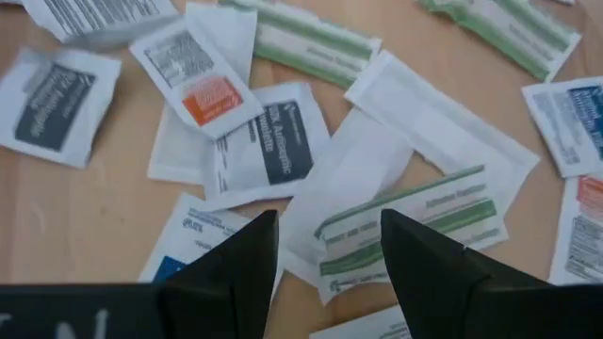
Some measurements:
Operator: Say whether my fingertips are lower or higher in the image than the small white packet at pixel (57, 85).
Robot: Lower
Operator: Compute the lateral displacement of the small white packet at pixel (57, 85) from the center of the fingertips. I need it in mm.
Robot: Left: 116 mm
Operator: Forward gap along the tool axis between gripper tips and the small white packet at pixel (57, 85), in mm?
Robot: Approx. 37 mm
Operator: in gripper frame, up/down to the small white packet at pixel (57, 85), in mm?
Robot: Up: 46 mm
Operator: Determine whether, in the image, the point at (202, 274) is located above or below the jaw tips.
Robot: Below
